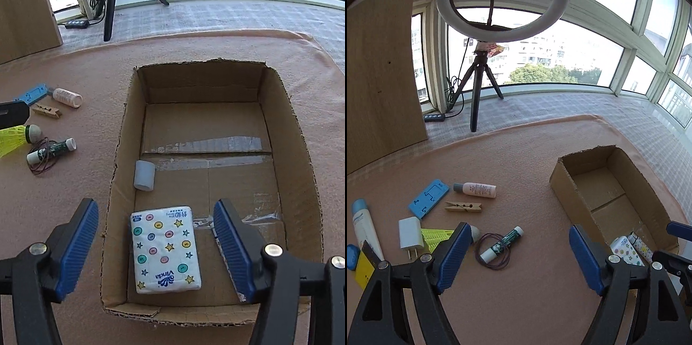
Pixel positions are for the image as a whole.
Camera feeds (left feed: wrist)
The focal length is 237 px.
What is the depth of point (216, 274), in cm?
19.1
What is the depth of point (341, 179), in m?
0.222
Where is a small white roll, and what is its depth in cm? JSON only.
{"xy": [144, 175], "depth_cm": 24.8}
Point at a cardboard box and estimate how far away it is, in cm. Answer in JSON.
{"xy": [303, 144], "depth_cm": 18.9}
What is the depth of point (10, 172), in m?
0.295
